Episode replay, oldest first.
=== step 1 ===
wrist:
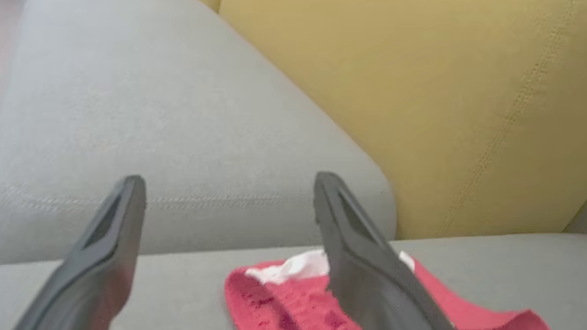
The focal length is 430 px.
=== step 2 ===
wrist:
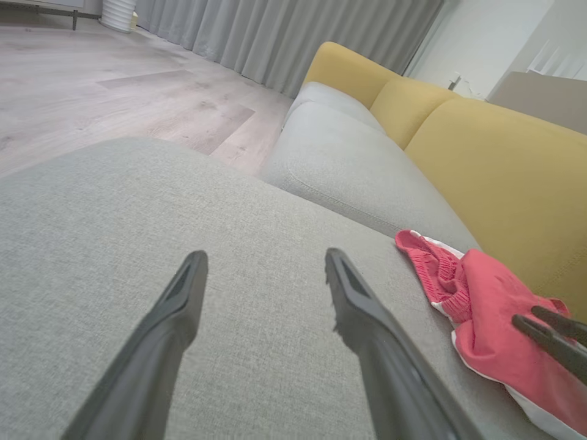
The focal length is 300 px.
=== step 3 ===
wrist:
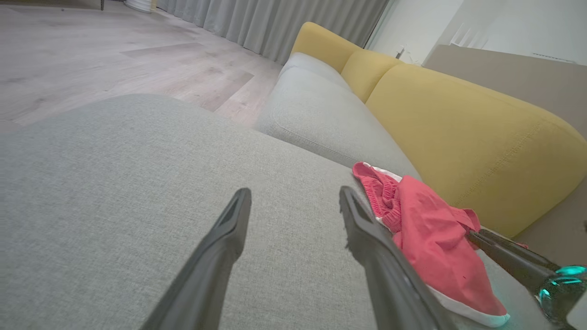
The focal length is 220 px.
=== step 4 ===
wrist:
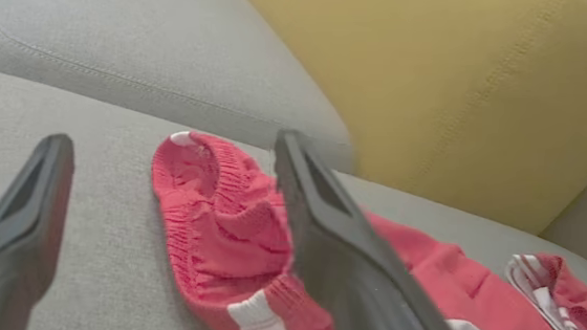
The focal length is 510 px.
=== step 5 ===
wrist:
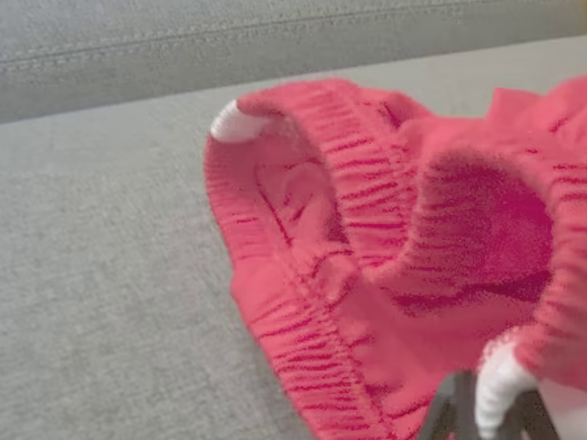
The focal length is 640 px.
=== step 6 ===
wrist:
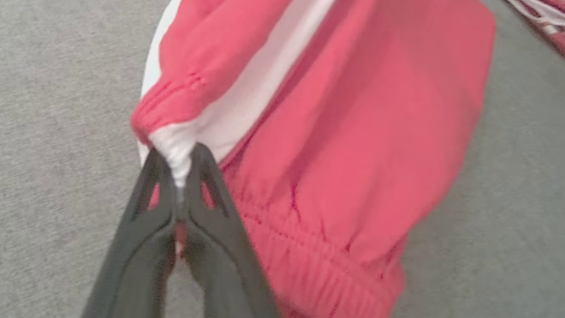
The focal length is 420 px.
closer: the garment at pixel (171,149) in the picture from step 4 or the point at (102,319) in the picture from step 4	point at (102,319) in the picture from step 4
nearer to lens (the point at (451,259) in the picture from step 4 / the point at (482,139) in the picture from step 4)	point at (451,259) in the picture from step 4
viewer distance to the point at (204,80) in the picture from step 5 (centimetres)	45.1
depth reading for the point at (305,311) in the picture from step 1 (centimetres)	29.1
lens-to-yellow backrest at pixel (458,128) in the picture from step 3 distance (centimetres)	72.2
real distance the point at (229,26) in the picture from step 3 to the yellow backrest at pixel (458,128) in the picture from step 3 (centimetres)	349.4
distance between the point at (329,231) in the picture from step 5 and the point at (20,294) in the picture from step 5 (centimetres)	8.8
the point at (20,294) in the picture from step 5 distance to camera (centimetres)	19.8
